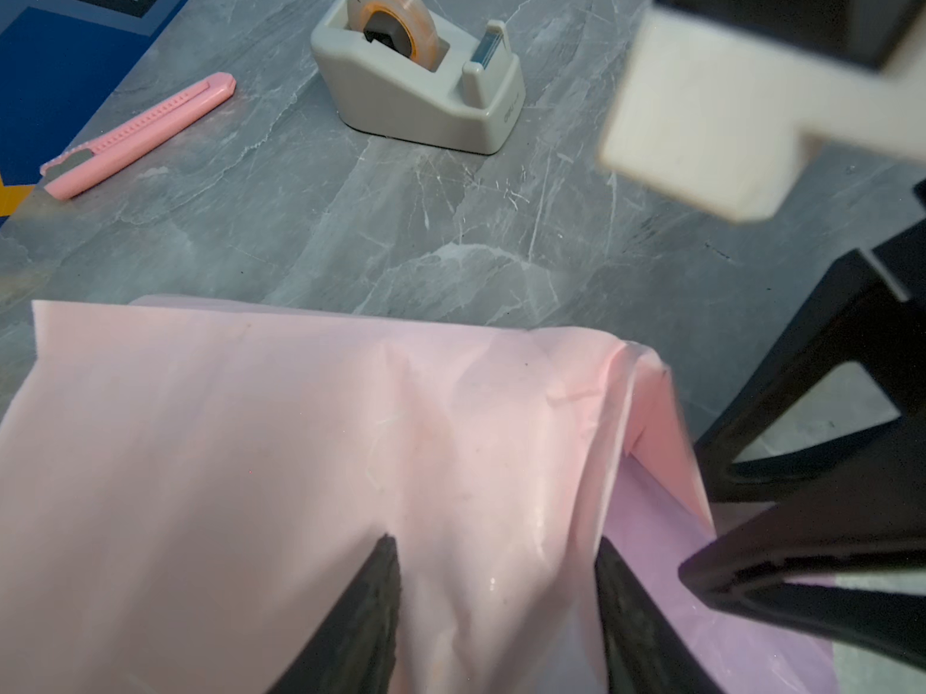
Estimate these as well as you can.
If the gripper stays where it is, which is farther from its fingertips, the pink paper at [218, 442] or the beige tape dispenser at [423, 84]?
beige tape dispenser
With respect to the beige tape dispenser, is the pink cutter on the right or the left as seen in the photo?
left
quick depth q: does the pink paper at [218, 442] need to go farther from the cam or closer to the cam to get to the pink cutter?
farther
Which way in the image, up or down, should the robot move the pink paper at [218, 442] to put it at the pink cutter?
up
